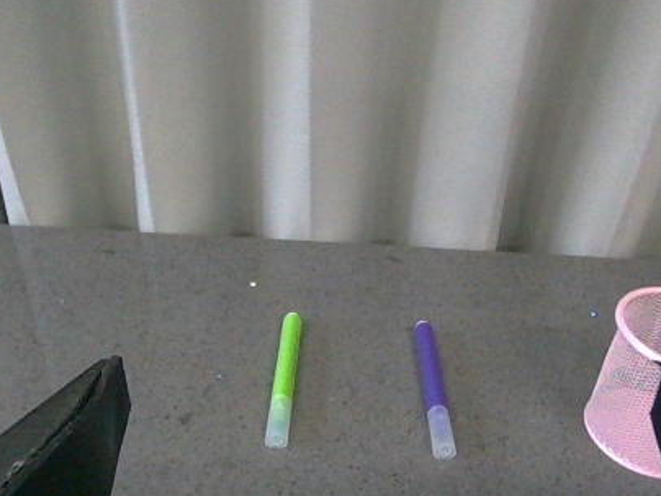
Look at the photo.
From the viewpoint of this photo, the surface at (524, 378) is 50.8 centimeters away.
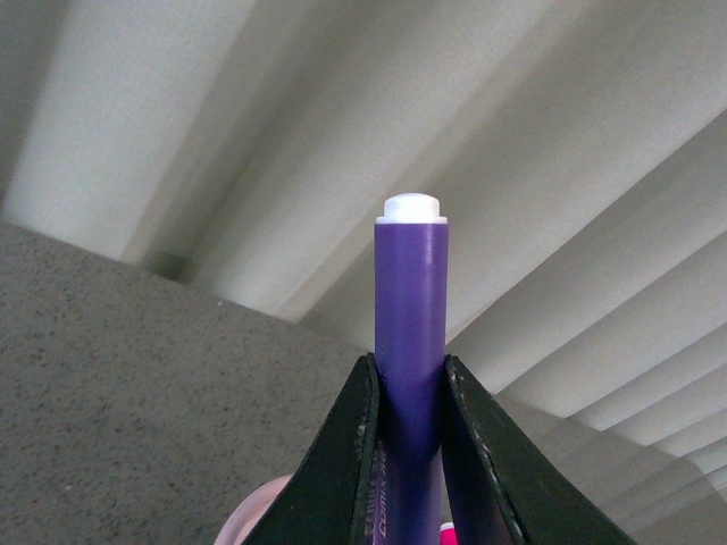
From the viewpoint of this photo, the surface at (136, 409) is 25.6 centimeters away.
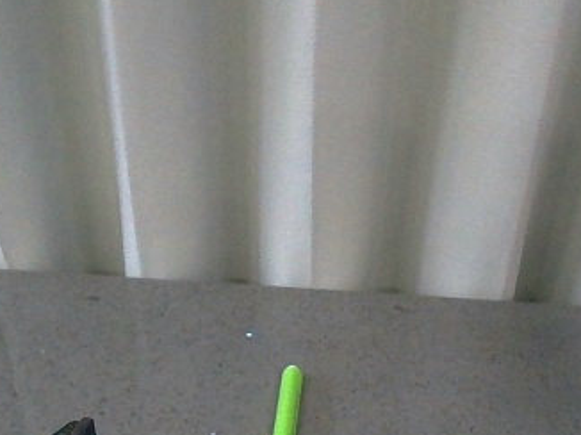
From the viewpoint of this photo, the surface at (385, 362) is 57.0 centimeters away.
